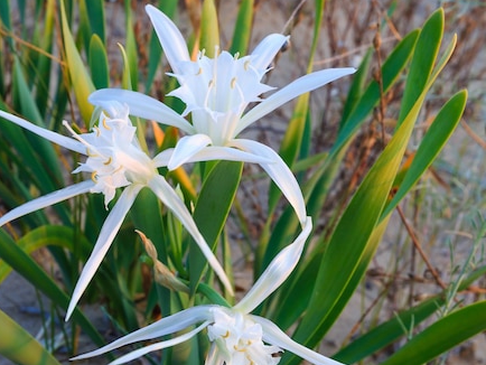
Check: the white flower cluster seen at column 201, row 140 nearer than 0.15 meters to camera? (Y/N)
N
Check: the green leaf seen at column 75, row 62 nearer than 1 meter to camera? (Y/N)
Y
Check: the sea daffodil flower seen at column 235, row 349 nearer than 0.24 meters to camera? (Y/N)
N
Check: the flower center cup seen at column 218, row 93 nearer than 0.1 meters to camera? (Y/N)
N
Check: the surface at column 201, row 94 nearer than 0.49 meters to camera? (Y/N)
Y
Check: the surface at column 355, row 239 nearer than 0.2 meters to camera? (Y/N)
N
